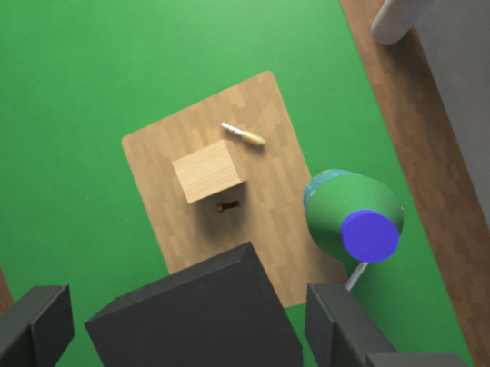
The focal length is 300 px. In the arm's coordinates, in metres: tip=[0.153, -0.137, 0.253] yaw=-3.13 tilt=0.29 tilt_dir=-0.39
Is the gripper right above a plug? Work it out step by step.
Plug: pixel (245, 135)
Where the gripper would land: (260, 205)
Error right in the picture ≈ -0.016 m
Error up in the picture ≈ 0.086 m
Picture right, in the arm's axes = (cos(yaw), sin(yaw)) = (cos(-3.13), sin(-3.13)) = (-1.000, -0.012)
Picture up, in the arm's axes = (-sin(yaw), cos(yaw)) = (0.012, -1.000)
Move = error right × picture right + error up × picture up = -0.016 × (-1.000, -0.012) + 0.086 × (0.012, -1.000) = (0.017, -0.086) m
Goal = tip + move = (0.153, -0.137) + (0.017, -0.086) = (0.170, -0.223) m
Distance to move = √(0.017² + (-0.086)²) = 0.088 m
Lined up (within 0.02 m)? 0.088 ≥ 0.02, so no
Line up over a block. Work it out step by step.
Block: pixel (209, 170)
Where the gripper would land: (260, 205)
Error right in the picture ≈ -0.050 m
Error up in the picture ≈ 0.047 m
Picture right, in the arm's axes = (cos(yaw), sin(yaw)) = (cos(-3.13), sin(-3.13)) = (-1.000, -0.012)
Picture up, in the arm's axes = (-sin(yaw), cos(yaw)) = (0.012, -1.000)
Move = error right × picture right + error up × picture up = -0.050 × (-1.000, -0.012) + 0.047 × (0.012, -1.000) = (0.051, -0.046) m
Goal = tip + move = (0.153, -0.137) + (0.051, -0.046) = (0.204, -0.183) m
Distance to move = √(0.051² + (-0.046)²) = 0.069 m
Lined up before the move (within 0.02 m)? 0.069 ≥ 0.02, so no
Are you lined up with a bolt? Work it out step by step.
Bolt: pixel (227, 205)
Where the gripper would land: (260, 205)
Error right in the picture ≈ -0.039 m
Error up in the picture ≈ 0.000 m
Picture right, in the arm's axes = (cos(yaw), sin(yaw)) = (cos(-3.13), sin(-3.13)) = (-1.000, -0.012)
Picture up, in the arm's axes = (-sin(yaw), cos(yaw)) = (0.012, -1.000)
Move = error right × picture right + error up × picture up = -0.039 × (-1.000, -0.012) + 0.000 × (0.012, -1.000) = (0.039, 0.000) m
Goal = tip + move = (0.153, -0.137) + (0.039, 0.000) = (0.192, -0.137) m
Distance to move = √(0.039² + 0.000²) = 0.039 m
Lined up (within 0.02 m)? 0.039 ≥ 0.02, so no
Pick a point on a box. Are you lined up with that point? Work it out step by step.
Box: pixel (200, 338)
Where the gripper would land: (260, 205)
Error right in the picture ≈ -0.057 m
Error up in the picture ≈ -0.137 m
Picture right, in the arm's axes = (cos(yaw), sin(yaw)) = (cos(-3.13), sin(-3.13)) = (-1.000, -0.012)
Picture up, in the arm's axes = (-sin(yaw), cos(yaw)) = (0.012, -1.000)
Move = error right × picture right + error up × picture up = -0.057 × (-1.000, -0.012) + (-0.137) × (0.012, -1.000) = (0.055, 0.138) m
Goal = tip + move = (0.153, -0.137) + (0.055, 0.138) = (0.208, 0.001) m
Distance to move = √(0.055² + 0.138²) = 0.149 m
Lined up (within 0.02 m)? 0.149 ≥ 0.02, so no
